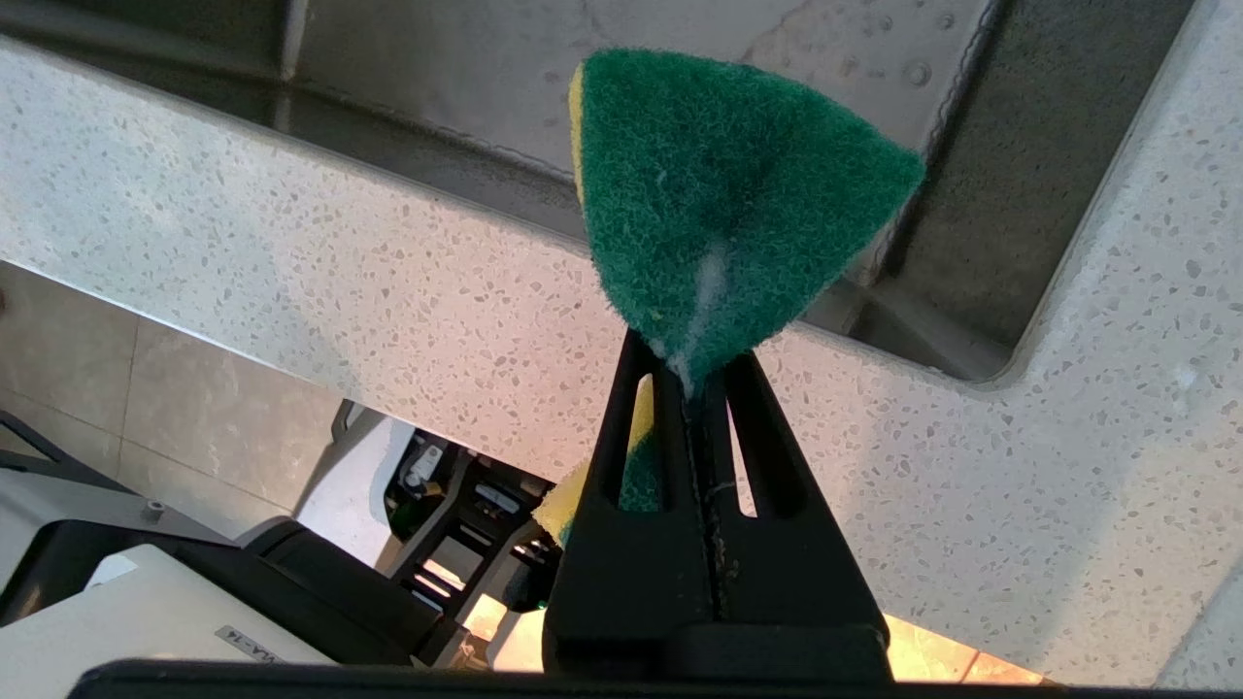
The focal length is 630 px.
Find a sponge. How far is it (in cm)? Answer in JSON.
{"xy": [723, 193], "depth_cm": 10.0}
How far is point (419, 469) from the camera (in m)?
1.040
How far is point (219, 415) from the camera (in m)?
1.373
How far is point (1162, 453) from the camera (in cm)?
23.4
